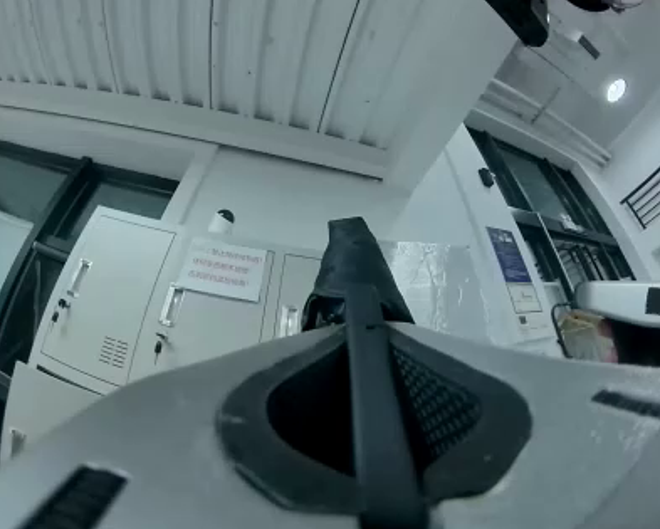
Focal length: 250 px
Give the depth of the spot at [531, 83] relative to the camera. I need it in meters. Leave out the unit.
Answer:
2.44
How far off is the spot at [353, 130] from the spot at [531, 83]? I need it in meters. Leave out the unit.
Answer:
3.50
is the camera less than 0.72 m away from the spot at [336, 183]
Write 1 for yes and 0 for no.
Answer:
0
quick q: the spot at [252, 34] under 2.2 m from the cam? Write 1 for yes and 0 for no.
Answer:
1
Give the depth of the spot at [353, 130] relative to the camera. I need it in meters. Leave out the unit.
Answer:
1.47
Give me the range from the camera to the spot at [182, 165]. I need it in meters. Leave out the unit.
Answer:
1.42
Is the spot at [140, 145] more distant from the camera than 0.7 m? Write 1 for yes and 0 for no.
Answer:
1
